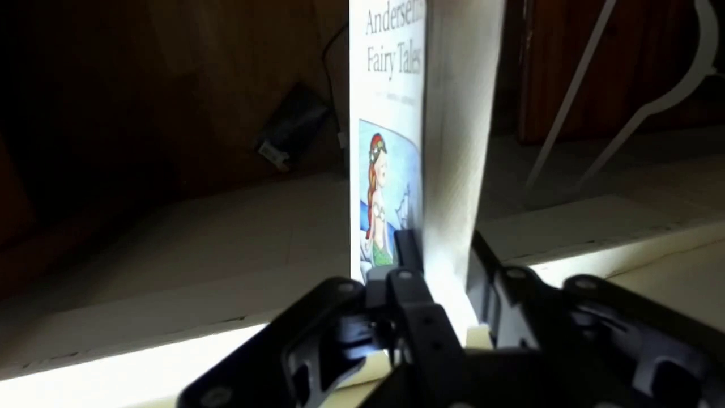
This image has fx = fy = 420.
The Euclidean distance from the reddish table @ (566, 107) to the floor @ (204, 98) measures 77.0 cm.
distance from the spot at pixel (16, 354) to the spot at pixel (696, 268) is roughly 58.1 cm
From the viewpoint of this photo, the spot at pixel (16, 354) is 36.3 cm away.
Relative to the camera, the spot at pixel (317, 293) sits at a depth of 11.8 cm.
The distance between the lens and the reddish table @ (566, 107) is 50.7 cm.
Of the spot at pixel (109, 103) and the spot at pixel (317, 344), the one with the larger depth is the spot at pixel (109, 103).
